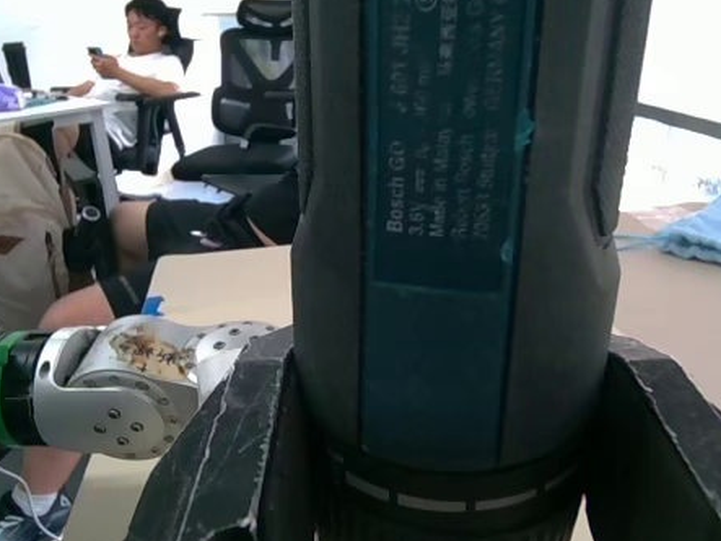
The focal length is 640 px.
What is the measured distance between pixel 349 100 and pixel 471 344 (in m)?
0.03

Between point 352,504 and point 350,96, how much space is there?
1.86 inches

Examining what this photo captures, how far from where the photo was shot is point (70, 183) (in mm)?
1411

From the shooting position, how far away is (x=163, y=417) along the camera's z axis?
285mm

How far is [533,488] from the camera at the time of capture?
7.1cm

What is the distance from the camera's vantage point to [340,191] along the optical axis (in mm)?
63

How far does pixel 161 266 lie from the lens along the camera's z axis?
0.68m

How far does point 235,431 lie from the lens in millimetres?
66

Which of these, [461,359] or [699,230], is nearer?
[461,359]

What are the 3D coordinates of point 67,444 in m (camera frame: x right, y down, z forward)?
(-0.133, 0.079, 0.297)

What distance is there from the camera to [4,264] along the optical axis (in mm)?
1217

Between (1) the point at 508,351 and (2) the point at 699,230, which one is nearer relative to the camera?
(1) the point at 508,351

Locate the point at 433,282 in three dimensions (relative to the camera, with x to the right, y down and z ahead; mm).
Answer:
(7, 1, 62)

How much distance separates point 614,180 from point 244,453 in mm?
45

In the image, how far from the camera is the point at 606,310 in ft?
0.22

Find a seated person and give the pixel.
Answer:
(160, 65)
